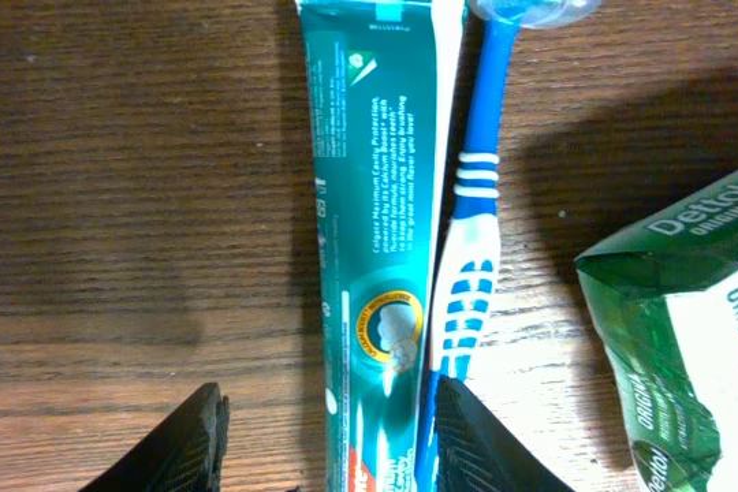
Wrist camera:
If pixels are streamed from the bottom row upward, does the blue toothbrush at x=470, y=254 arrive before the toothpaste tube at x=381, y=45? yes
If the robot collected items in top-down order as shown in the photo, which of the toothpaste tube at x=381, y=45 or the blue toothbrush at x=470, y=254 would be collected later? the blue toothbrush
